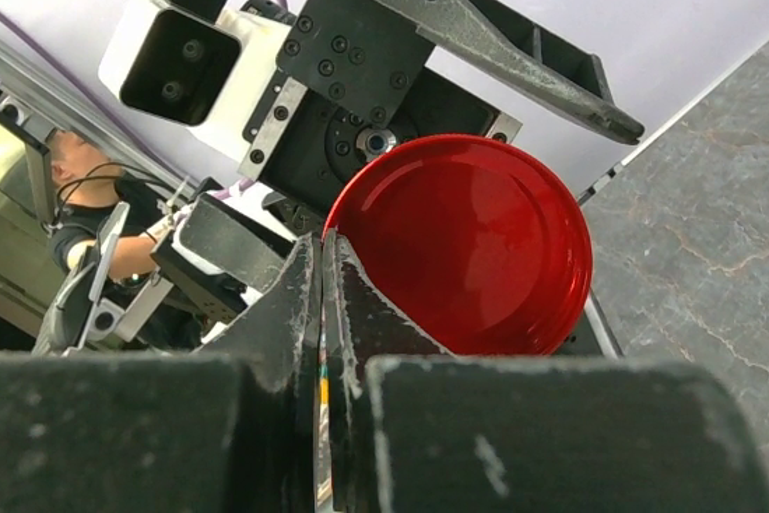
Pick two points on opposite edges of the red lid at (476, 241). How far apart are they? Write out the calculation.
Physical size ≈ 6.4 cm
Edges: (388, 153), (568, 333)
Apparent size = √((568 - 388)² + (333 - 153)²) = 255 px
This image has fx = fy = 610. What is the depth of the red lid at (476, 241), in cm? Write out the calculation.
Depth = focal length · physical size / apparent size = 610 · 6.4 / 255 = 15.3 cm
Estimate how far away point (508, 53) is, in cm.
17.3
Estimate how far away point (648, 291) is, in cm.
50.1
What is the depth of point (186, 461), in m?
0.03
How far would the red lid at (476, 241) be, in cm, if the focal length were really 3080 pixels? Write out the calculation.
Depth = focal length · physical size / apparent size = 3080 · 6.4 / 255 = 77.3 cm
